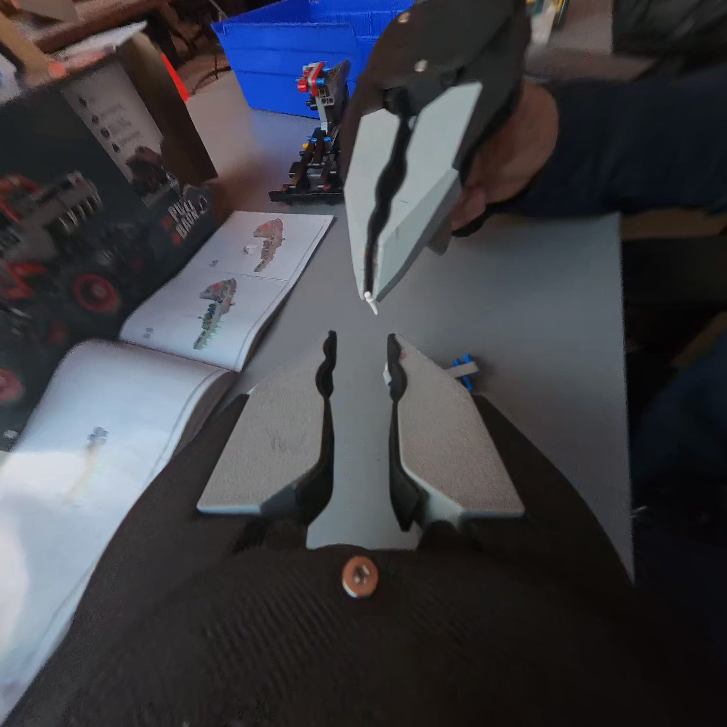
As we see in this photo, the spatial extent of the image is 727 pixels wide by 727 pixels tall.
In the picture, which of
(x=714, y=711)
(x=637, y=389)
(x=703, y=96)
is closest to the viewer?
(x=714, y=711)

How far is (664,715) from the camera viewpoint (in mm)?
39

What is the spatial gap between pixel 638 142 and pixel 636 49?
793 mm

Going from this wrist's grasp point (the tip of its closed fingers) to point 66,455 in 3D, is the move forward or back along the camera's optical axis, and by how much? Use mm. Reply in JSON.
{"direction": "forward", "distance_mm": 47}

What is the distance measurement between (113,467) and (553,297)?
0.317 metres

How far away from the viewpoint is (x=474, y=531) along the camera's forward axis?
60 millimetres

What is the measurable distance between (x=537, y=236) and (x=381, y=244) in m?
0.196

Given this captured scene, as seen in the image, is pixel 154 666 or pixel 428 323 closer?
pixel 154 666

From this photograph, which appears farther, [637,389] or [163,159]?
[637,389]

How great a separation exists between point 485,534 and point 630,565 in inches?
5.33

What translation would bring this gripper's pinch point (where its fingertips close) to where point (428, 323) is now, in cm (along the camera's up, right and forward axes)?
(1.5, 4.9, 7.6)

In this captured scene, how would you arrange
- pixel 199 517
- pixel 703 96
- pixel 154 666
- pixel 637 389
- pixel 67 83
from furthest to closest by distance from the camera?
pixel 637 389 → pixel 703 96 → pixel 67 83 → pixel 199 517 → pixel 154 666

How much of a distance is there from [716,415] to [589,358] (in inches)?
3.83

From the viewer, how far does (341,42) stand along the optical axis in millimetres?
360

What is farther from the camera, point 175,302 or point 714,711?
point 175,302

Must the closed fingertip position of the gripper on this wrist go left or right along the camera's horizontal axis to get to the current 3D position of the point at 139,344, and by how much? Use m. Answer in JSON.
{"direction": "left", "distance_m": 0.186}

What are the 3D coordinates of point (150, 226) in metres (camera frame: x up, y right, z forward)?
(0.120, -0.186, 0.266)

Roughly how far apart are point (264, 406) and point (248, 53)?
608 millimetres

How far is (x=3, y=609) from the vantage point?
6.20 inches

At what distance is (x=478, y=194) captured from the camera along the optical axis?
19.8 centimetres

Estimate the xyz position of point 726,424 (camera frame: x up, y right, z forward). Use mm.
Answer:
(-39, 232, 195)

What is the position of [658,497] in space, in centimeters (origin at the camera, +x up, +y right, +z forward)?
(-9.3, 20.4, 21.1)

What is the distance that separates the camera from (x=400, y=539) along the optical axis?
155 millimetres

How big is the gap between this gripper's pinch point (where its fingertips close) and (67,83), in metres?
0.261

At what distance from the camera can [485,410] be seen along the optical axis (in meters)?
0.089

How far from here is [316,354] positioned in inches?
4.44

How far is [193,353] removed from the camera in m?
0.238
